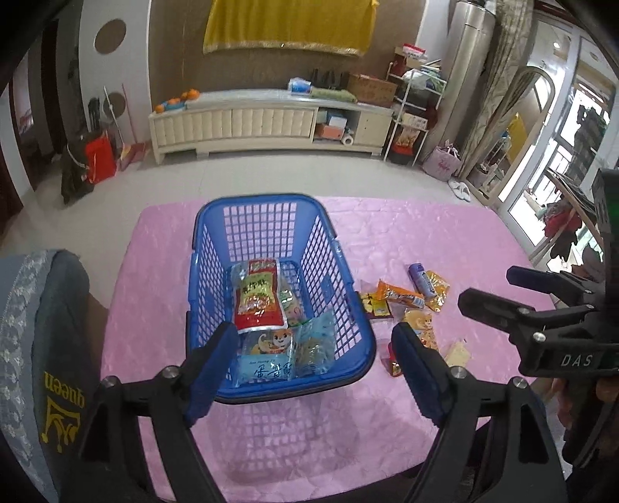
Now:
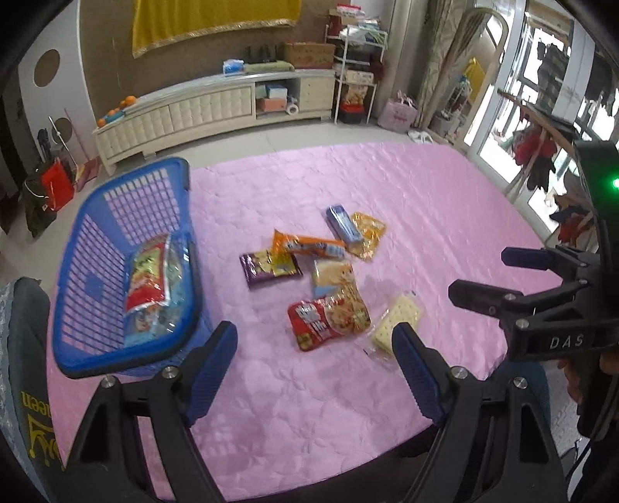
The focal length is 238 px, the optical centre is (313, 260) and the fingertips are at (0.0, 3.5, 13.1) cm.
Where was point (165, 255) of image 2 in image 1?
[278, 281]
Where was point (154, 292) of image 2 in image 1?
[274, 316]
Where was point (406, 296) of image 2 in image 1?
[460, 342]
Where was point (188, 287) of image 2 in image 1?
[366, 333]
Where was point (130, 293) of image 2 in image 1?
[241, 311]
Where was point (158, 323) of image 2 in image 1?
[295, 349]
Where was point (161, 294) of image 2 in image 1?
[280, 319]
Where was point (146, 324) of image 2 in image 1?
[274, 347]
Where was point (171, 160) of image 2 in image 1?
[303, 197]
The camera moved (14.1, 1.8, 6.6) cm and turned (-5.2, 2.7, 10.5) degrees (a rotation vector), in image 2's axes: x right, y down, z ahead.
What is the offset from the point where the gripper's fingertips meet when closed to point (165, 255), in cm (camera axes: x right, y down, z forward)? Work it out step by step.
Match in image 1: (278, 281)
Lens distortion: too large to triangulate
Depth by eye ≈ 28.0 cm
Right of the camera ≈ -20.2 cm
Down from the camera ≈ -0.7 cm
Offset = (right, down, depth) - fingertips = (-20.2, -0.7, 28.0) - (0.0, 3.5, 13.1) = (-20.2, -4.2, 14.9) cm
Between the fingers? no
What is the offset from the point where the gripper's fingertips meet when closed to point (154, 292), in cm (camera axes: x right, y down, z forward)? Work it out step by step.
Match in image 1: (274, 316)
Lens distortion: too large to triangulate
Depth by eye ≈ 24.0 cm
Right of the camera ≈ -19.2 cm
Down from the camera ≈ 3.8 cm
Offset = (right, down, depth) - fingertips = (-19.2, 3.8, 24.0) - (0.0, 3.5, 13.1) = (-19.2, 0.3, 10.9) cm
Between the fingers? no
